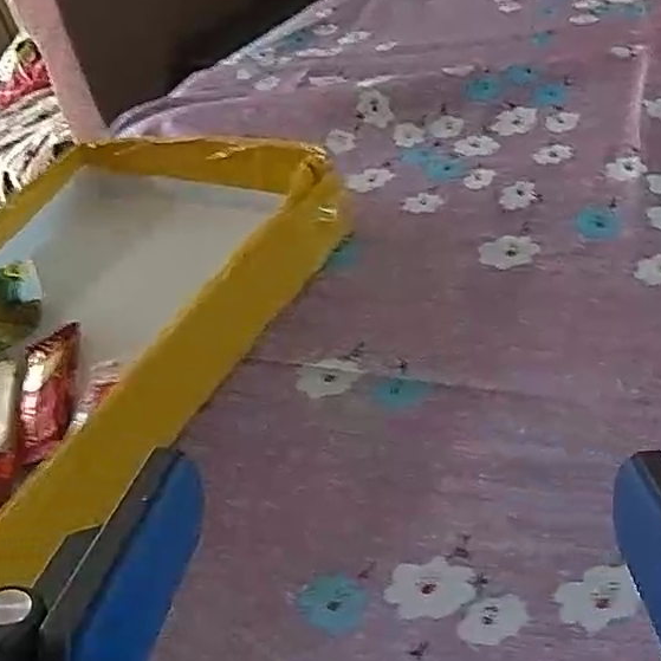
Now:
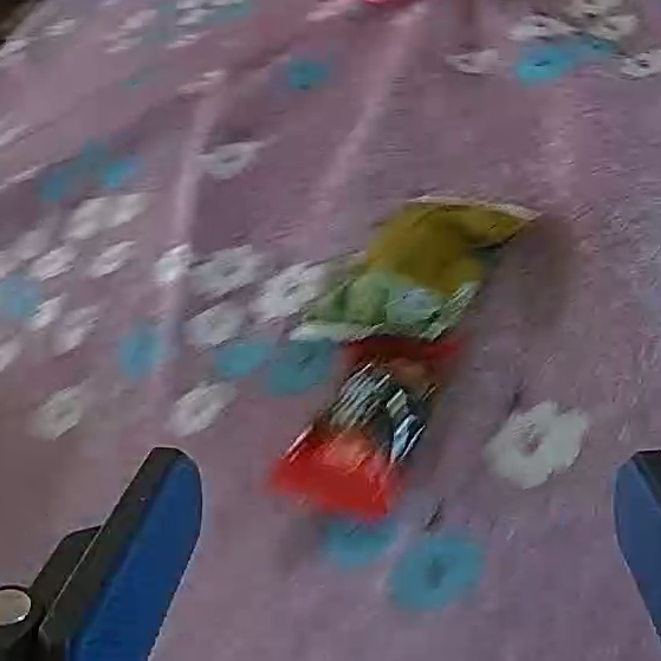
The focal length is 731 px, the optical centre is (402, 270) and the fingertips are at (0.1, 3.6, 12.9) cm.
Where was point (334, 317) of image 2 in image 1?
out of view
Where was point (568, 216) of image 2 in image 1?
out of view
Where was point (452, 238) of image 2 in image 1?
out of view
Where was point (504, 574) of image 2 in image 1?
out of view
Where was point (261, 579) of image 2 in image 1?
out of view
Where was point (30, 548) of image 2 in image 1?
[471, 346]
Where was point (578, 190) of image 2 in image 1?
out of view
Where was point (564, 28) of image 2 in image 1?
out of view
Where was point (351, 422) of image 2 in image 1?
out of view
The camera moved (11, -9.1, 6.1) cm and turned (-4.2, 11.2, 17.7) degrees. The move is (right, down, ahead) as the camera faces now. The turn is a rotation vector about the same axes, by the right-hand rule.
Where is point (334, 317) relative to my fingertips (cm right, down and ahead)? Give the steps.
In image 1: out of view, so can't triangulate
Estimated depth ≈ 22.0 cm
Right of the camera = (x - centre x) · depth / focal length = (334 - 402) · 22.0 / 731 = -2.0 cm
Down from the camera = (y - centre y) · depth / focal length = (317 - 270) · 22.0 / 731 = 1.4 cm
Offset = (right, down, depth) - fingertips = (-2.0, 1.4, 22.0) - (0.1, 3.6, 12.9) = (-2.1, -2.2, 9.1) cm
Between the fingers? no
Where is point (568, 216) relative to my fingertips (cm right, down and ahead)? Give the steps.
In image 1: out of view, so can't triangulate
Estimated depth ≈ 22.8 cm
Right of the camera = (x - centre x) · depth / focal length = (568 - 402) · 22.8 / 731 = 5.2 cm
Down from the camera = (y - centre y) · depth / focal length = (216 - 270) · 22.8 / 731 = -1.7 cm
Offset = (right, down, depth) - fingertips = (5.2, -1.7, 22.8) - (0.1, 3.6, 12.9) = (5.1, -5.3, 9.9) cm
Between the fingers? no
